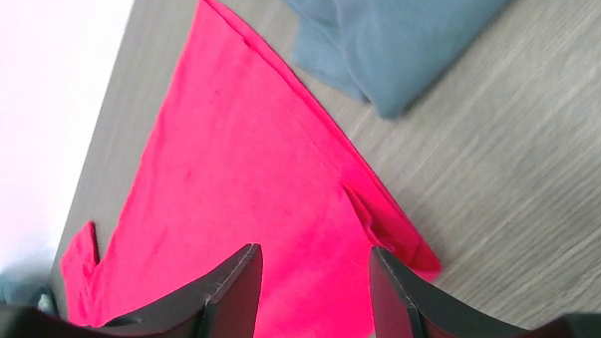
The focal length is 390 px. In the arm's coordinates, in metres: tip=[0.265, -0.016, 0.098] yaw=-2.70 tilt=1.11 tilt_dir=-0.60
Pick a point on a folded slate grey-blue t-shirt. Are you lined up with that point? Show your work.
Folded slate grey-blue t-shirt: at (399, 21)
Going straight down, the gripper lands at: (428, 245)
Gap right in the image ≈ 0.005 m, after correcting for the viewing angle (in raw pixels, the point is left of the landing spot)
Gap up in the image ≈ 0.107 m
Image right, in the arm's axes = (cos(yaw), sin(yaw)) = (cos(-2.70), sin(-2.70)) = (-0.904, -0.427)
Image up, in the arm's axes = (-sin(yaw), cos(yaw)) = (0.427, -0.904)
Move = gap right · image right + gap up · image up = 0.005 · (-0.904, -0.427) + 0.107 · (0.427, -0.904) = (0.041, -0.099) m
New position = tip + move = (0.265, -0.016) + (0.041, -0.099) = (0.306, -0.115) m
Distance to move = √(0.041² + (-0.099)²) = 0.107 m
Lined up (within 0.02 m)? 0.107 ≥ 0.02, so no
